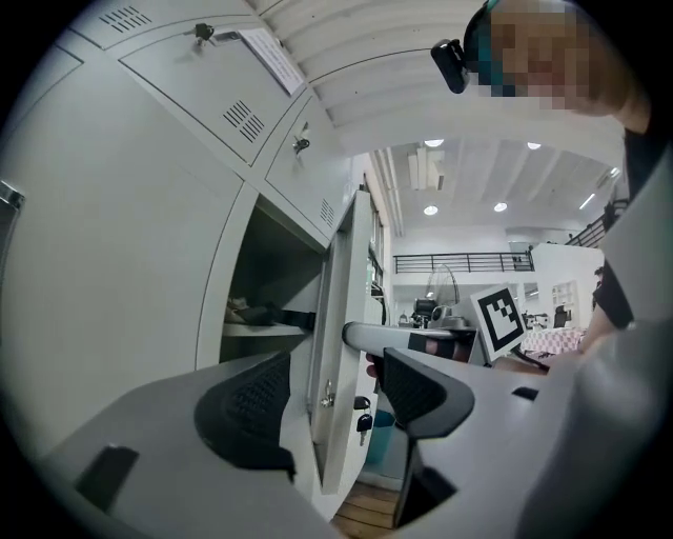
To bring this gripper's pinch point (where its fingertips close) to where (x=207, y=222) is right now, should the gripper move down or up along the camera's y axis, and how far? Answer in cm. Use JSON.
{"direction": "up", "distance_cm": 11.2}

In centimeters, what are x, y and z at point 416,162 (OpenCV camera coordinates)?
(220.0, -295.7, 355.3)

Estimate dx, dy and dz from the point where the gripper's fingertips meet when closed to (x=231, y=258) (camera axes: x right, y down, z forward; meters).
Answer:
(-0.147, -0.071, 0.081)

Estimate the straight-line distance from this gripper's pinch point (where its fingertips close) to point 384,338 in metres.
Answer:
0.051

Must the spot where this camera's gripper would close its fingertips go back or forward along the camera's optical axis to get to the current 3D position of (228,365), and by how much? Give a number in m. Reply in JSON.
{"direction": "back", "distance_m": 0.053}

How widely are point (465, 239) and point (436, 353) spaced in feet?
21.898

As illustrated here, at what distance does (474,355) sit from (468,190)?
537.6 cm

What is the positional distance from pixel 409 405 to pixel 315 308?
359 mm

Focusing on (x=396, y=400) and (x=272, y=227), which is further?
(x=272, y=227)

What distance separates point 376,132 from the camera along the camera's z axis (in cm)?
124.1

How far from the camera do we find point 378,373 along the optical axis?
17.6 cm

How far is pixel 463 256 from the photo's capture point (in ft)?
16.046

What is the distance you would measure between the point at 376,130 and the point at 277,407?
6.259 ft

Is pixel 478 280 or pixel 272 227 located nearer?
pixel 272 227

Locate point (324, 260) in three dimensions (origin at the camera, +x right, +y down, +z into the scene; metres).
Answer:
(-0.032, -0.031, 0.444)

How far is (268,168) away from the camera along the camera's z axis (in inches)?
9.20

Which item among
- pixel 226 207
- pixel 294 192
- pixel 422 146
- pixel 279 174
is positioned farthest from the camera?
pixel 422 146

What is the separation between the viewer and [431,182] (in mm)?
3811

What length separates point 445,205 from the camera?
4267mm

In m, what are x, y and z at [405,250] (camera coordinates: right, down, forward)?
(2.726, -0.841, 5.918)

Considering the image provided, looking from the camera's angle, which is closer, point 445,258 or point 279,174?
point 279,174

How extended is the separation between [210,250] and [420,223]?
6487 mm

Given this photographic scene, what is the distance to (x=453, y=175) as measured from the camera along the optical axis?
327.8 cm

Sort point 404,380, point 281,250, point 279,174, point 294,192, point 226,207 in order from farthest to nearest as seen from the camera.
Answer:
point 281,250 → point 294,192 → point 279,174 → point 226,207 → point 404,380

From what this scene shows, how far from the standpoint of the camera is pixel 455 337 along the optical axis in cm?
12.6

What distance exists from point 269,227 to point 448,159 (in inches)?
190.35

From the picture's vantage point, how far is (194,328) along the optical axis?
0.465 feet
